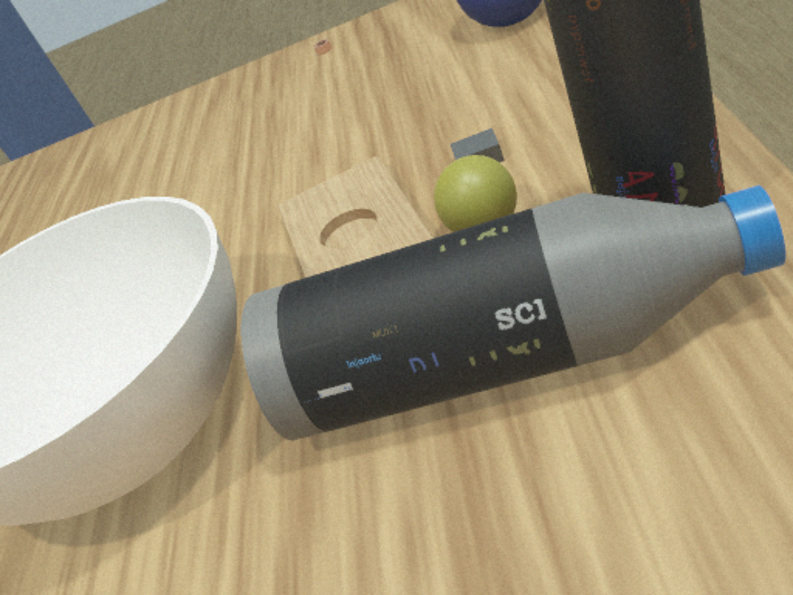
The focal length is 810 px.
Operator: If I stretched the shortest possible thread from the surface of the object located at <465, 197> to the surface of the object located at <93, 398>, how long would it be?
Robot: ~0.10 m
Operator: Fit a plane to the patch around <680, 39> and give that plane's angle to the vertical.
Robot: ~0°
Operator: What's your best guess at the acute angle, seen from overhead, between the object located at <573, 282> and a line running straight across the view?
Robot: ~1°
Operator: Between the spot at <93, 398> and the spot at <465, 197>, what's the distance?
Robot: ~0.21 m
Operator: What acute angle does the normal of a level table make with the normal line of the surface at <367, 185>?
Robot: ~0°
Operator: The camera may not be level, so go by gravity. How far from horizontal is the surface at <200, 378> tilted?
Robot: ~70°
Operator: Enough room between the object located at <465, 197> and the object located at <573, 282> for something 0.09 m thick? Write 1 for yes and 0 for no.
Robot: 0
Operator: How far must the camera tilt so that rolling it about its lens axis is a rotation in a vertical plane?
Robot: ~37°
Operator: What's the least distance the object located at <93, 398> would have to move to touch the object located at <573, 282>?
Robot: ~0.01 m
